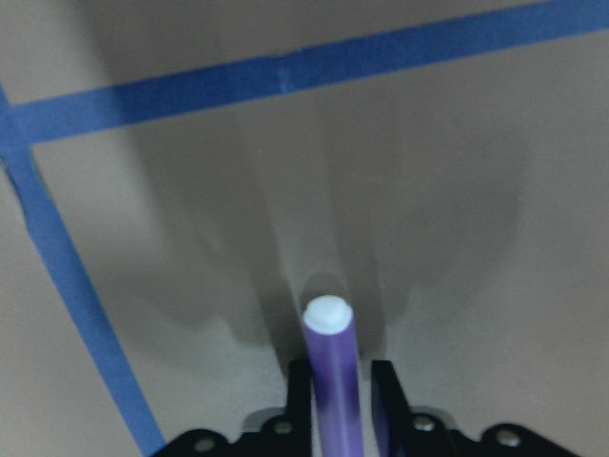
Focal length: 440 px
Would the point at (x=384, y=53) be more than 7 centimeters from the camera in this shot? Reply YES or NO. YES
Would the point at (x=481, y=158) be more than 20 centimeters from the camera in this shot? Reply YES or NO. NO
Would the point at (x=295, y=359) be more than 30 centimeters from the camera in this shot? Reply YES or NO. NO
